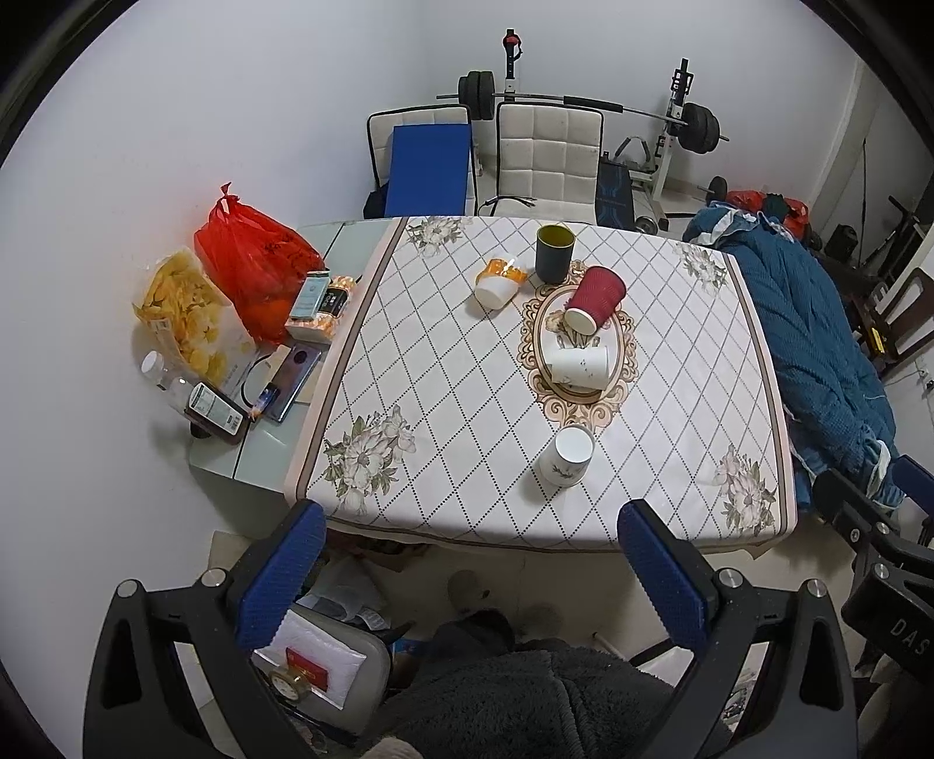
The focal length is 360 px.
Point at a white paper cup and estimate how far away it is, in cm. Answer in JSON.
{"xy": [562, 462], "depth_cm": 44.1}
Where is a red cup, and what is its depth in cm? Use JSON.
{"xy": [601, 288], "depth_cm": 57.5}
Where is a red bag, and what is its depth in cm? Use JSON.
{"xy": [257, 259], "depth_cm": 57.2}
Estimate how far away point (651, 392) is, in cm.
56.3
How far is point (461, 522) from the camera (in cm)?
49.2
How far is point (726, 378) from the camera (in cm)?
56.2
